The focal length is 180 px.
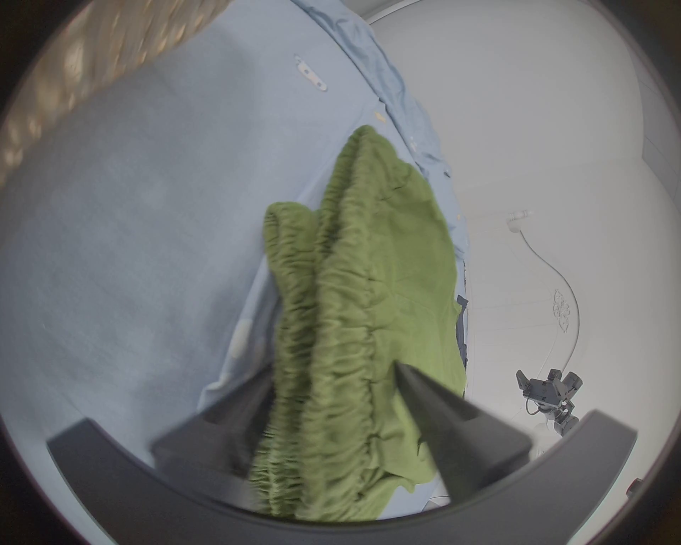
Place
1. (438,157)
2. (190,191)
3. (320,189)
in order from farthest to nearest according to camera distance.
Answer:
1. (438,157)
2. (320,189)
3. (190,191)

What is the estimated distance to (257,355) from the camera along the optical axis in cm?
6.7

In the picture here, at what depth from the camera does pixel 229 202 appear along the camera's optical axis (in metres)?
0.066

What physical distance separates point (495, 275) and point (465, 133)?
1.072 meters

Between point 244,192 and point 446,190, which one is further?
point 446,190

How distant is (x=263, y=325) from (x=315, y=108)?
16.8 cm

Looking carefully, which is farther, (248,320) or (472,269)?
(472,269)

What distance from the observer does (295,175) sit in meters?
0.097

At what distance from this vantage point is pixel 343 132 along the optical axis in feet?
0.489

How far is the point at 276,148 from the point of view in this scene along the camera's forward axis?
0.288 feet

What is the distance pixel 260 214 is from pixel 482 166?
74.02 inches

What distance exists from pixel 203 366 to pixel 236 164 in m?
0.083

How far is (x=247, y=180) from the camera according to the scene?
73 millimetres

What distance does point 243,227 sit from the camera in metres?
0.069

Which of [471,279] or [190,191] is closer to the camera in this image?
[190,191]

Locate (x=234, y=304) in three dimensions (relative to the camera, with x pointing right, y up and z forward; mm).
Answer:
(-39, -12, 63)

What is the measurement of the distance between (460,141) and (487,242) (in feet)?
2.708

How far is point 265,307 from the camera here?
7.2 centimetres

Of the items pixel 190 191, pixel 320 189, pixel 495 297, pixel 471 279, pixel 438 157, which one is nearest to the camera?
pixel 190 191

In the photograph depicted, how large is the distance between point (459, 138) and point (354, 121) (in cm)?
152.5

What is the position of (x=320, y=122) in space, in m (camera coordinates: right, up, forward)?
(-0.016, 0.123, 0.125)

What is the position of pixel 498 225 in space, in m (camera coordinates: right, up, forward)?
(1.096, 0.326, 1.013)

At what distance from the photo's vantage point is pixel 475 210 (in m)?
1.200
